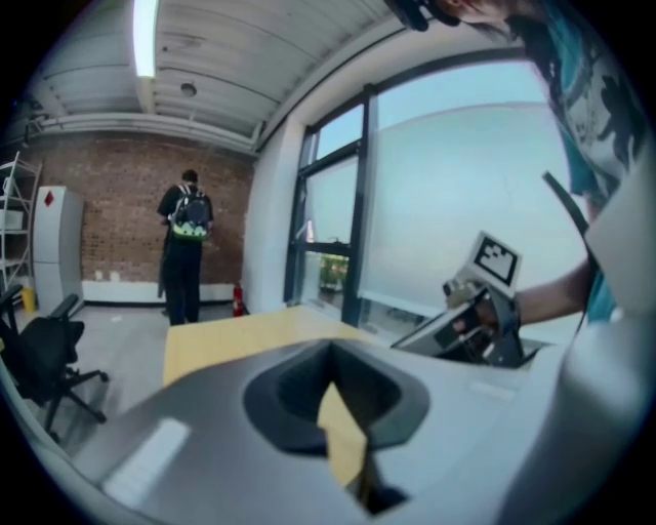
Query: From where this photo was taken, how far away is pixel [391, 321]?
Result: 0.979 meters.
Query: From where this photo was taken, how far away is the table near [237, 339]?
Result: It's roughly 0.422 meters from the lens.
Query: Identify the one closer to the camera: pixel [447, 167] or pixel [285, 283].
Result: Pixel [447, 167] is closer.
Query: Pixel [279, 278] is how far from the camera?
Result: Maybe 1.699 meters.
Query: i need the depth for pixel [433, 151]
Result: Its depth is about 0.727 meters.
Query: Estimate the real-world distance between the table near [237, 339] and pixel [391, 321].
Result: Looks like 0.923 meters.
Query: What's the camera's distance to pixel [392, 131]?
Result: Pixel [392, 131] sits about 0.899 meters away.
